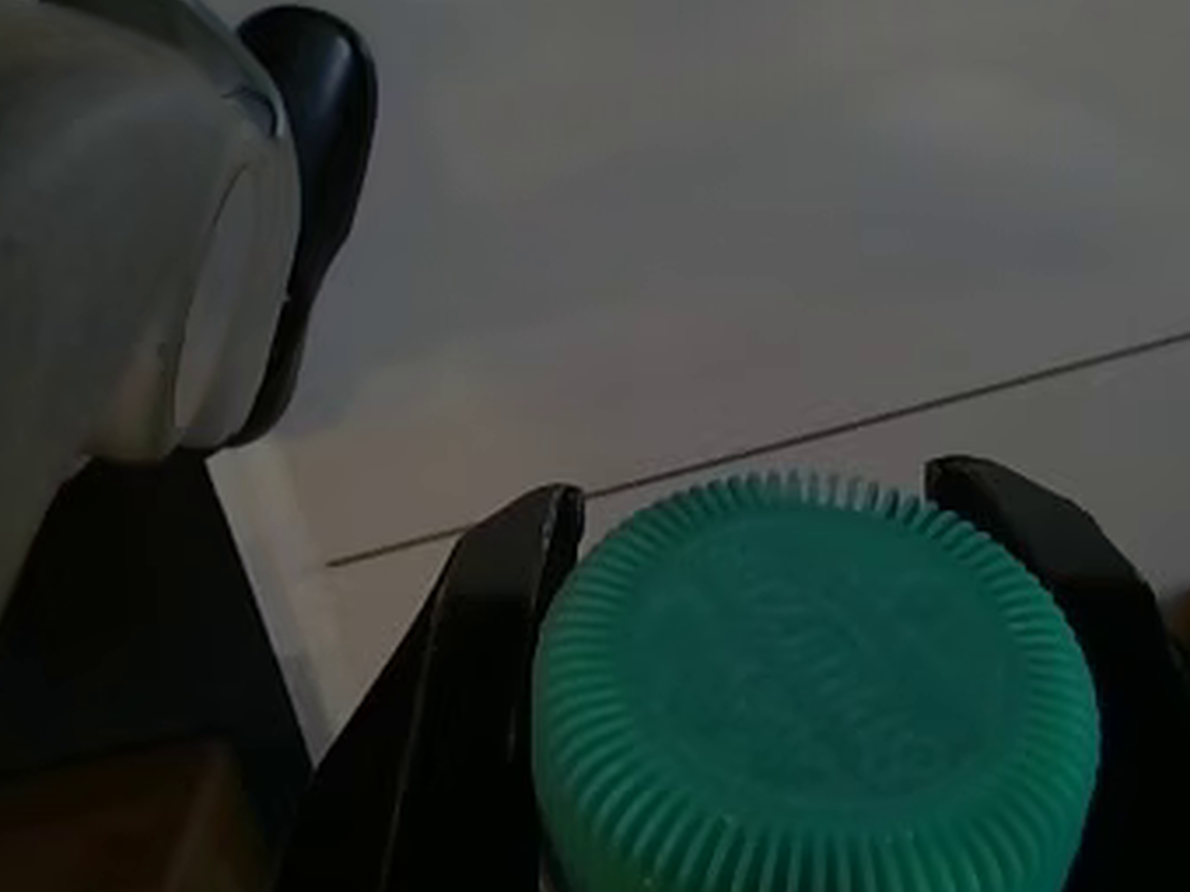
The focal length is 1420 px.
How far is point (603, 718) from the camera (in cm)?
6.6
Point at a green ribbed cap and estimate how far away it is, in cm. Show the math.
Pixel: (817, 725)
Edges: (537, 778), (1093, 778)
Size in pixels = 1093 − 537 = 556 px
Physical size ≈ 2.6 cm
Depth = focal length × physical size ÷ size in pixels = 1420 × 2.6 ÷ 556 = 6.6 cm
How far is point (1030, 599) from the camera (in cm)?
7.2
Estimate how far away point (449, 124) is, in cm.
60.2
